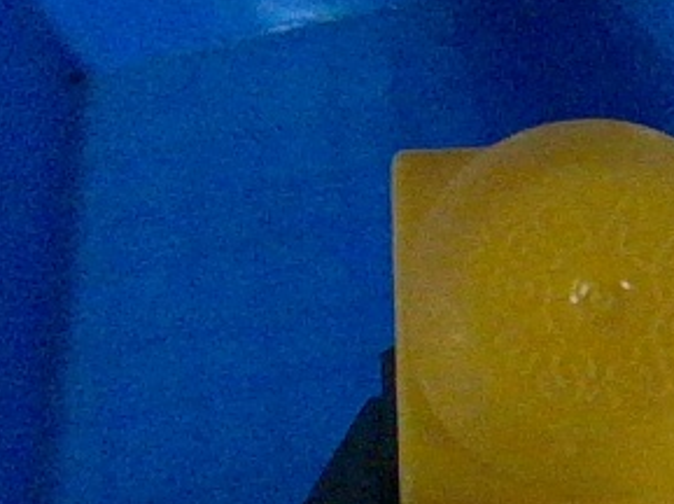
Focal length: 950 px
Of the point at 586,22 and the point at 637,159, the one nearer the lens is the point at 637,159.
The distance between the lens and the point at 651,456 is 7.1 cm.
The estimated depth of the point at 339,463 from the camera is 7.8 cm.
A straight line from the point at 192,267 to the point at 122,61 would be 12.7 cm long.
